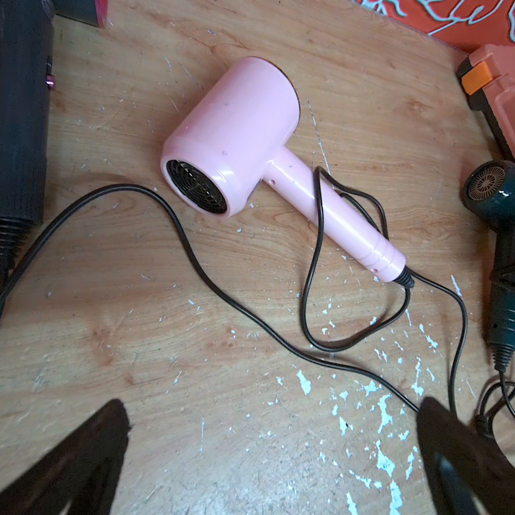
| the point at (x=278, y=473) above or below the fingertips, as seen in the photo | below |
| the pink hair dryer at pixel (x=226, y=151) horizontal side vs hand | left |
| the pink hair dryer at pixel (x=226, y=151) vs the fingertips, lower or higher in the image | higher |
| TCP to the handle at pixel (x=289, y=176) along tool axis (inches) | 7.2 |
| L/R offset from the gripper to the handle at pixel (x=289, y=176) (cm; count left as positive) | -1.7 |
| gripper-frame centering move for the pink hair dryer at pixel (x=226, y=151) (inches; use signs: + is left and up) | 1.2, 2.1 |
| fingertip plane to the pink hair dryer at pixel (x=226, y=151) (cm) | 14.5 |
